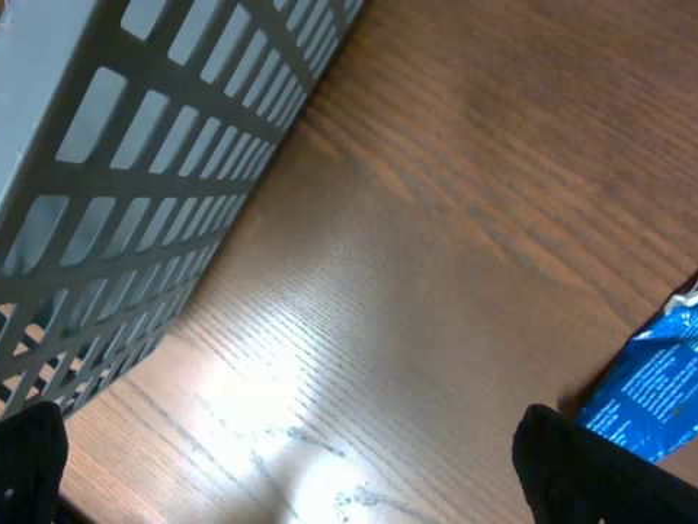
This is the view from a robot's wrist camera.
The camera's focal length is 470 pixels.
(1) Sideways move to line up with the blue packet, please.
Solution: Right 22.9 cm.
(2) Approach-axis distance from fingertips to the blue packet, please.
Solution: About 14.5 cm.
